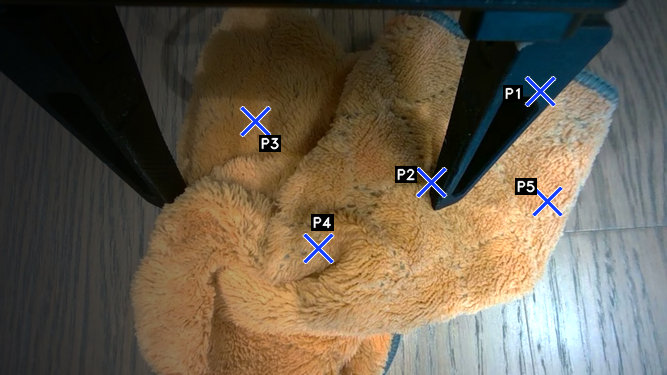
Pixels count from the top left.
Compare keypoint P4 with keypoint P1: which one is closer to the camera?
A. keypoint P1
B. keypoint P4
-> A. keypoint P1
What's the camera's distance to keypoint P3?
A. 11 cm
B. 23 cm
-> A. 11 cm
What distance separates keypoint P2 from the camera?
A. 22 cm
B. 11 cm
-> B. 11 cm
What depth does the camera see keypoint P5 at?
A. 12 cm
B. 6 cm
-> A. 12 cm
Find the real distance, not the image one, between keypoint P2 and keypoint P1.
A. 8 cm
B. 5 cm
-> B. 5 cm
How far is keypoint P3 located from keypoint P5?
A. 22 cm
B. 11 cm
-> B. 11 cm
